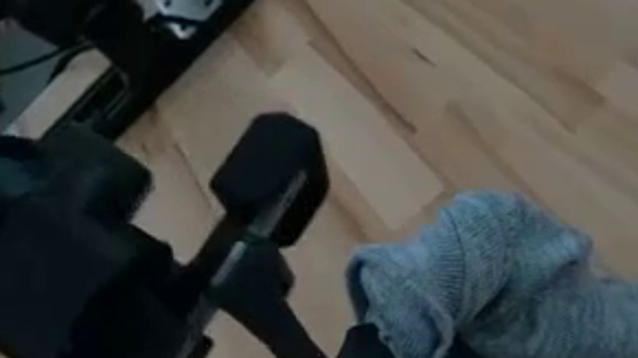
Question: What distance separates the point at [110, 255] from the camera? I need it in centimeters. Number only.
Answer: 21.2

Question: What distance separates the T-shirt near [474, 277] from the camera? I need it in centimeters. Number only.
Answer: 11.0

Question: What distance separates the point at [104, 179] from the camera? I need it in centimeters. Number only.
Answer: 21.4

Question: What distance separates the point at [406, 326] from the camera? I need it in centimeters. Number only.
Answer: 9.8

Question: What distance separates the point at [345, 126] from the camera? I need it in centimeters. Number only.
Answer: 50.3

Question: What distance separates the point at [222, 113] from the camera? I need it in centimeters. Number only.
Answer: 59.5

